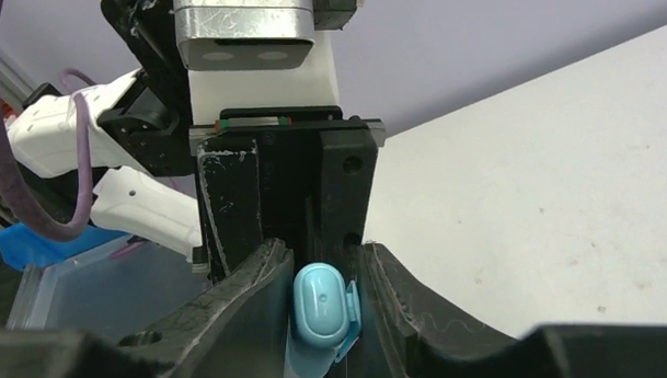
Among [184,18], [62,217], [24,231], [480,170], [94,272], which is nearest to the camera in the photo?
[184,18]

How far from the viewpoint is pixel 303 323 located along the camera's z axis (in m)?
0.120

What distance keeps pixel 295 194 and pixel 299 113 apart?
3.2 cm

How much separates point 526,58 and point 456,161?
0.682 feet

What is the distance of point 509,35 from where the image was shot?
691 mm

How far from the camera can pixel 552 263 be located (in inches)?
20.83

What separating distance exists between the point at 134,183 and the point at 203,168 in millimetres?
348

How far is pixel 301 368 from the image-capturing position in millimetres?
135

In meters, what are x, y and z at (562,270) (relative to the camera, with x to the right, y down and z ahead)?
(0.252, 0.089, 0.520)

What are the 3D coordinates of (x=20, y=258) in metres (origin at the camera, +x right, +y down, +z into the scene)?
(-0.516, 0.114, 0.776)

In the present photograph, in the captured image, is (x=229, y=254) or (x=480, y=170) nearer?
(x=229, y=254)

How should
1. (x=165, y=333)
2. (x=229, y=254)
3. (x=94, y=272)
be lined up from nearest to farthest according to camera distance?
(x=165, y=333) < (x=229, y=254) < (x=94, y=272)

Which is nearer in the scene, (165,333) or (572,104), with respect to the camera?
(165,333)

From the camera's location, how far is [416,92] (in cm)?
72.9

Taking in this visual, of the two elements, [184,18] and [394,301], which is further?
[184,18]

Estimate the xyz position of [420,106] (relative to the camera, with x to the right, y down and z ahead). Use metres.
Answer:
(0.136, -0.129, 0.748)

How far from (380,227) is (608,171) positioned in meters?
0.290

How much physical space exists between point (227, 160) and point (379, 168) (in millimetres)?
558

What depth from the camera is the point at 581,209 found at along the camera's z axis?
558 millimetres

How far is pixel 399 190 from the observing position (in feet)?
2.217

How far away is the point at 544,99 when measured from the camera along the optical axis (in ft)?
2.256

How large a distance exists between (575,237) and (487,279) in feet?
0.361

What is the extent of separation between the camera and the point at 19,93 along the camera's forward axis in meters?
0.577
